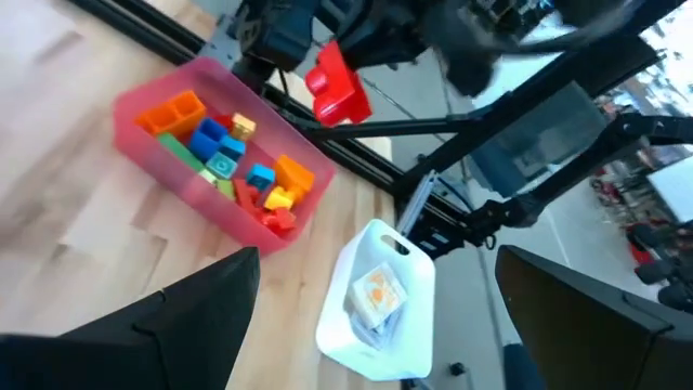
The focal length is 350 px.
(1) Do you know how wide the small red plastic two-stud brick at (x=332, y=82) is?
Solution: 37 mm
(2) Could a parallel gripper set to 600 mm close around the pink bin at (x=200, y=76)?
Solution: yep
(3) what is distance of the pink bin at (x=200, y=76) to the camera
Solution: 509 mm
